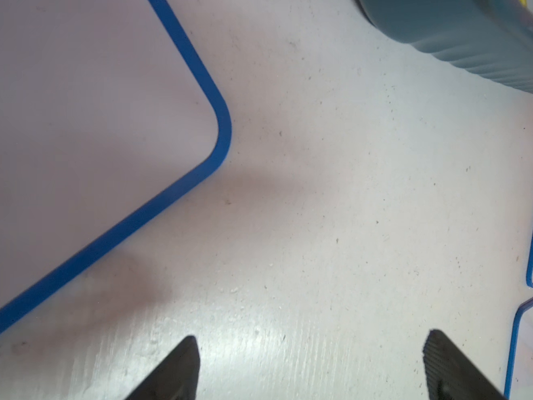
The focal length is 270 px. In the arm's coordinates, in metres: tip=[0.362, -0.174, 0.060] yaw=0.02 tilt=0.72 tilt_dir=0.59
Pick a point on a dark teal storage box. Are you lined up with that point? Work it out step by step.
Dark teal storage box: pixel (447, 7)
Going straight down, the gripper lands at: (247, 304)
Error right in the image: about 0.065 m
Error up in the image: about 0.122 m
Image right, in the arm's axes = (cos(yaw), sin(yaw)) = (cos(0.02), sin(0.02)) = (1.000, 0.020)
Image up, in the arm's axes = (-sin(yaw), cos(yaw)) = (-0.020, 1.000)
Move = error right * image right + error up * image up = 0.065 * (1.000, 0.020) + 0.122 * (-0.020, 1.000) = (0.063, 0.123) m
Goal = tip + move = (0.362, -0.174) + (0.063, 0.123) = (0.425, -0.051) m
Length of the move = sqrt(0.063^2 + 0.123^2) = 0.138 m
Lined up (within 0.02 m)? 0.138 >= 0.02, so no
